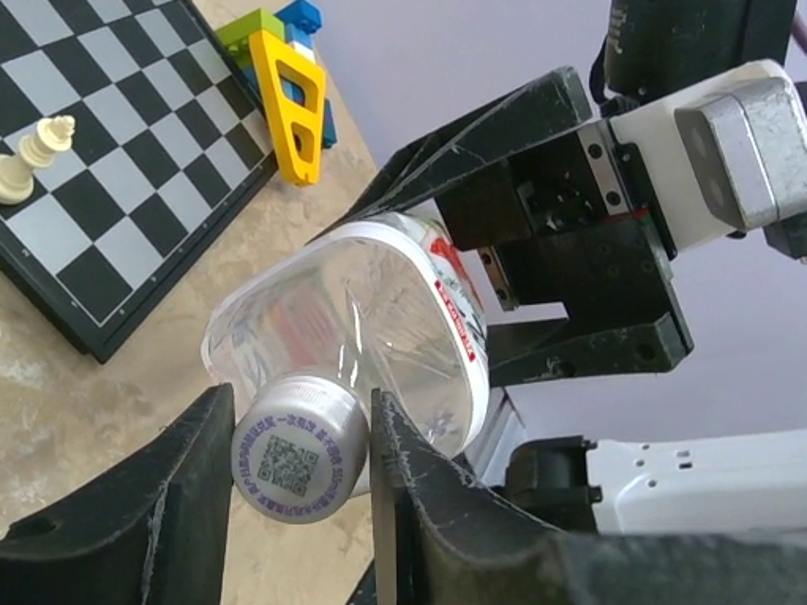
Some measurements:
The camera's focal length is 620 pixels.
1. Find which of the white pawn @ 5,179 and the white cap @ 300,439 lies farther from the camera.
white pawn
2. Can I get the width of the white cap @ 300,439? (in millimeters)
28
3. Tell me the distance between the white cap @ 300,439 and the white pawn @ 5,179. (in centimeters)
24.7
